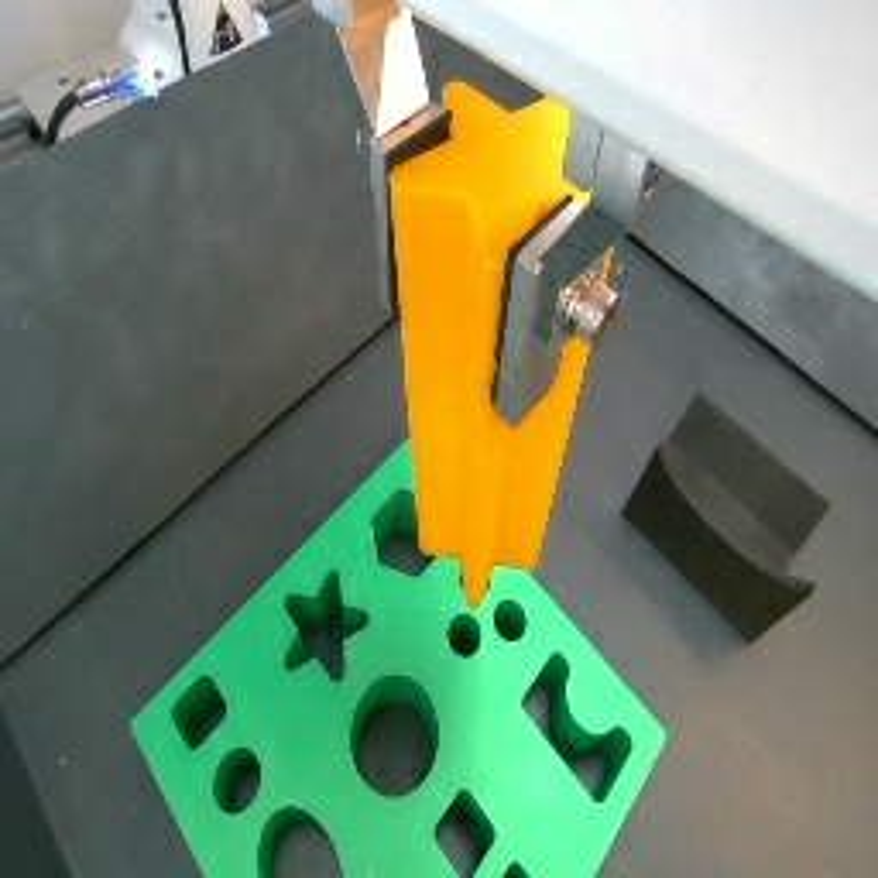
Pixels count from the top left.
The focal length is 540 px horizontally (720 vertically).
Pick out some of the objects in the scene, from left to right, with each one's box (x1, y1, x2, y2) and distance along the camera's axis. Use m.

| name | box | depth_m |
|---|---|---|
| green shape sorting board | [134, 446, 665, 878] | 0.318 |
| black curved block | [624, 394, 830, 641] | 0.454 |

